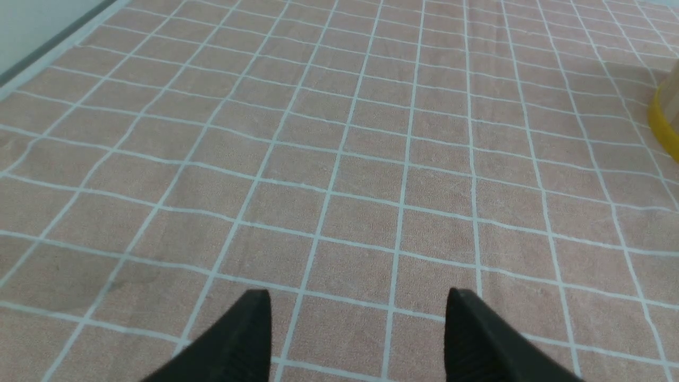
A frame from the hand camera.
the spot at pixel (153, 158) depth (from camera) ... 29.4 centimeters
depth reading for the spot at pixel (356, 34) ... 45.6 centimeters
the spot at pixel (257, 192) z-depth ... 28.4 centimeters
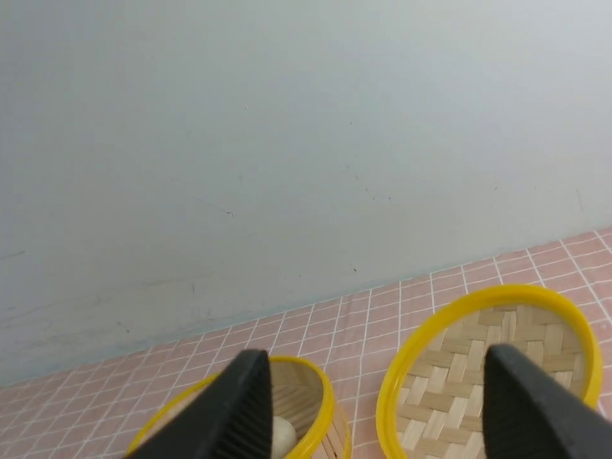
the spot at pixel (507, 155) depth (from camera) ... 76.9 centimeters
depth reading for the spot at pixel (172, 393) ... 83.1 centimeters
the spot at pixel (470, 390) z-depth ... 55.4 centimeters
